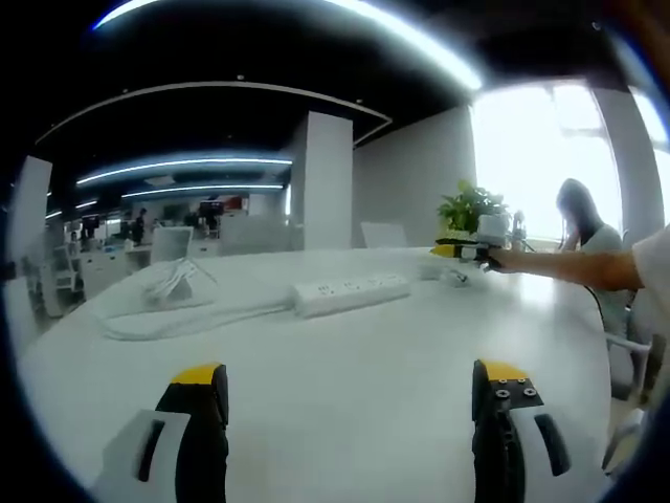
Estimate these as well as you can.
The actual distance between the spot at <407, 210> and the spot at <506, 362> is close to 279.3 centimeters.
The actual distance between the spot at <275, 411> and the spot at <252, 386> is close to 3.3 centimeters.
The actual distance between the spot at <337, 377> and the spot at <443, 293> is close to 30.1 centimeters.
Of the two, the spot at <372, 193> and the spot at <443, 293>, the farther is the spot at <372, 193>.
Depth-wise, of the spot at <337, 377> and the spot at <252, 386>, the nearer is the spot at <252, 386>.
Relative to the camera, the spot at <407, 210> sits at a depth of 276.9 centimeters.
The z-distance from the camera to the spot at <506, 362> is 16.6 centimeters.
